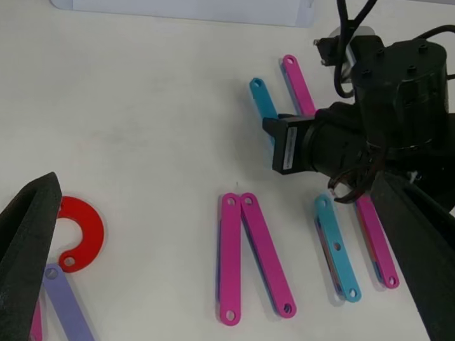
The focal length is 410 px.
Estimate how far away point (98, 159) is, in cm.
39.7
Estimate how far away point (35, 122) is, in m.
0.390
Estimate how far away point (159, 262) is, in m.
0.377
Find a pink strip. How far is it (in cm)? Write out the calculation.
Location: (230, 201)
Opposite edges: (229, 193), (229, 325)
Apparent size = 325 - 193 = 132 px
Physical size ≈ 12.8 cm
Depth = focal length × physical size / apparent size = 410 × 12.8 / 132 = 39.8 cm
